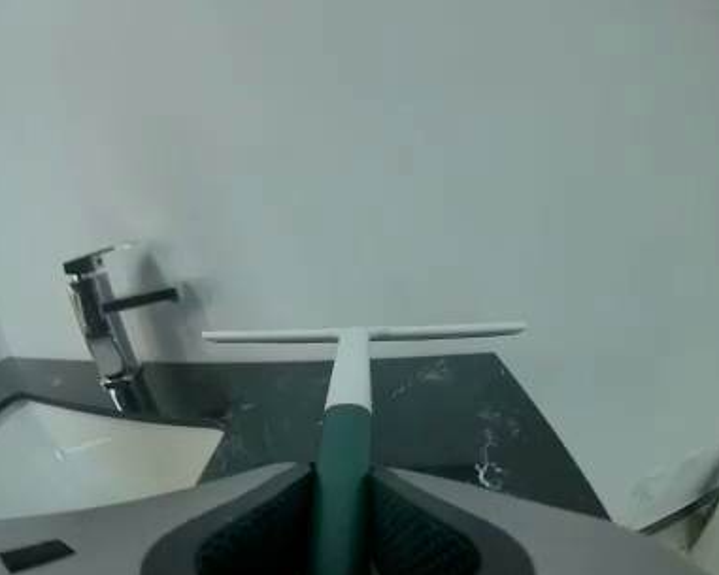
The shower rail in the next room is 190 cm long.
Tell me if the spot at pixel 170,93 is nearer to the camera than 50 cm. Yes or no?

Yes.

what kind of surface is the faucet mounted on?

Dark, white-veined countertop

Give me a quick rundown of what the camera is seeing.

A gripper is holding a squeegee with a green and white handle and a white head, in front of a pale wall. Below it is a dark countertop with white veining, and a white sink with a chrome faucet is on the left.

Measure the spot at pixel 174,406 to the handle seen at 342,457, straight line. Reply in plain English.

Somewhere around 26.9 cm.

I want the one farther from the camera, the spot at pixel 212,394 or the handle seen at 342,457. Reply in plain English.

The farther one is the spot at pixel 212,394.

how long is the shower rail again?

The shower rail is 190 cm long.

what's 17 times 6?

17 times 6 is 102.

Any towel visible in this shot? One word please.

No

